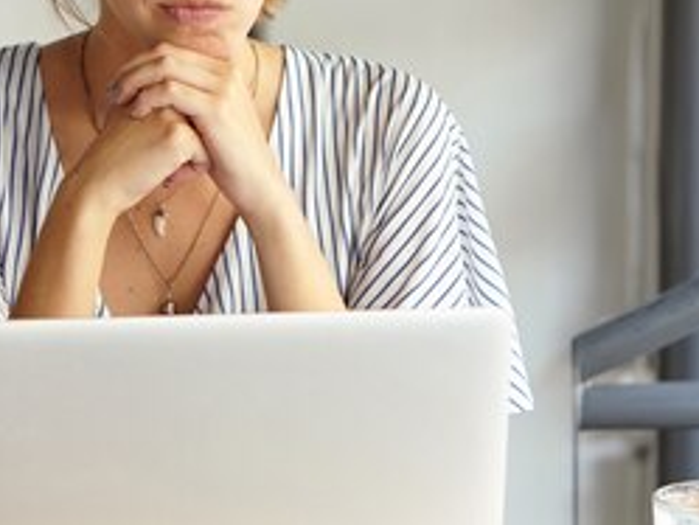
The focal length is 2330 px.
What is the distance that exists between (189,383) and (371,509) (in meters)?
0.13

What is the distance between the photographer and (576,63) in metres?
4.20

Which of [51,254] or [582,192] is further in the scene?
[582,192]

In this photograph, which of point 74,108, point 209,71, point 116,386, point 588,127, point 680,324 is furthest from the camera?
point 588,127

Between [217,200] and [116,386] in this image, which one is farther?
[217,200]

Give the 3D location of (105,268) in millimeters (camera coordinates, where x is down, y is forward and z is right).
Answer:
(5, 2010, -207)

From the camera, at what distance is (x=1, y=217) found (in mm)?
2046

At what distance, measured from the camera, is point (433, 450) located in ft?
4.51

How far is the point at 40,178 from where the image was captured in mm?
2047

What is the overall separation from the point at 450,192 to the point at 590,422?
35.3 inches

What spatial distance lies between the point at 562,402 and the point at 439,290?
2.33m

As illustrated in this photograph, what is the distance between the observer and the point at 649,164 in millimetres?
4184

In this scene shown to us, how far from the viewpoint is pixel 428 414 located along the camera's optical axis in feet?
4.50

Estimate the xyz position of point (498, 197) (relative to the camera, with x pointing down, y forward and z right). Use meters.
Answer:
(-0.12, 4.25, 0.27)

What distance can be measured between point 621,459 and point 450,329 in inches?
118

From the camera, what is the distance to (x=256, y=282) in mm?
2024

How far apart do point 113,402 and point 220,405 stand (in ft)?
0.20

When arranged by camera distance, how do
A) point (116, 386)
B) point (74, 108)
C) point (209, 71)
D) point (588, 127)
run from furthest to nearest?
point (588, 127) → point (74, 108) → point (209, 71) → point (116, 386)

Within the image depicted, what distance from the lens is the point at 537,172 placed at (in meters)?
4.23

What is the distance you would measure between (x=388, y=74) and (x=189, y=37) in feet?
0.85

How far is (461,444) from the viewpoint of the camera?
1.38 m

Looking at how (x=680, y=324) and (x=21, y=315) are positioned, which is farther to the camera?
(x=680, y=324)

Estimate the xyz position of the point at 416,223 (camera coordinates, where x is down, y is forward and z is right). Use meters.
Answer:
(-0.03, 2.03, 0.06)
